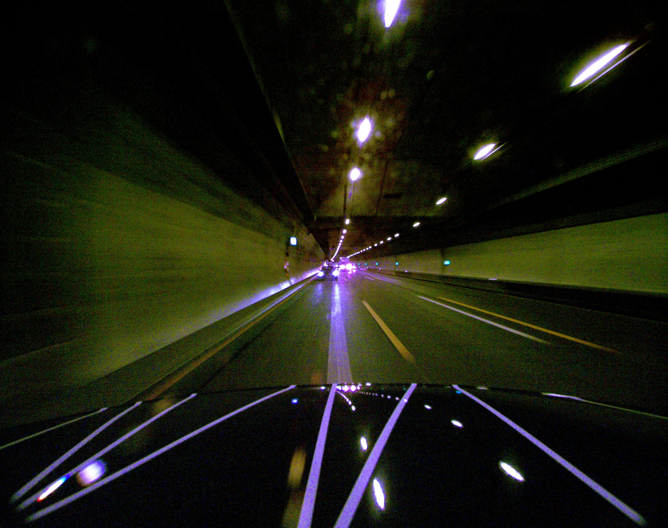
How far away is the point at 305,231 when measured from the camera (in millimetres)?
20538

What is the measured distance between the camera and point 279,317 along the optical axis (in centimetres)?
769

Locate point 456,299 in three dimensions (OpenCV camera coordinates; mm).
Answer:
(5023, 1355, 9703)

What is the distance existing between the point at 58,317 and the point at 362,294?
34.9ft

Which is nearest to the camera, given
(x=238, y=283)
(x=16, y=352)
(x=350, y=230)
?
(x=16, y=352)

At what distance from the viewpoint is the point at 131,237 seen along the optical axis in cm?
416

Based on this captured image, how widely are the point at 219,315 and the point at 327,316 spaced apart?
124 inches

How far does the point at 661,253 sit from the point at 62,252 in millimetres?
16761

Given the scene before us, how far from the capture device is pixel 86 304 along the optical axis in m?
3.35

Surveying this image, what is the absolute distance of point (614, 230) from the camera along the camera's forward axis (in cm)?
1009

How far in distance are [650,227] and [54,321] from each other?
1682 centimetres

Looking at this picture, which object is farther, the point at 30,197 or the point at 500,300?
the point at 500,300

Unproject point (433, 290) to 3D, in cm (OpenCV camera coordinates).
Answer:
(536, 131, 1284)

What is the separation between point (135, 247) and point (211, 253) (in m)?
2.59

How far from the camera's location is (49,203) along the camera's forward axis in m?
2.91

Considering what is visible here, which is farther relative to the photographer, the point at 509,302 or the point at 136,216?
the point at 509,302

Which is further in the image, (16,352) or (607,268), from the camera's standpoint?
(607,268)

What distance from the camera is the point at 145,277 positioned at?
4.47 metres

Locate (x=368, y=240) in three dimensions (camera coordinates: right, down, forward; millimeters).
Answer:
(5473, -4234, 38171)

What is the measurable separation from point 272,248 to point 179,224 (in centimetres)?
787

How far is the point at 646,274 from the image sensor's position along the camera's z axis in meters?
9.15

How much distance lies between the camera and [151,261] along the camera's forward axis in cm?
464

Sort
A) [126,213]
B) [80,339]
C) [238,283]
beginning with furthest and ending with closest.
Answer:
[238,283] > [126,213] > [80,339]
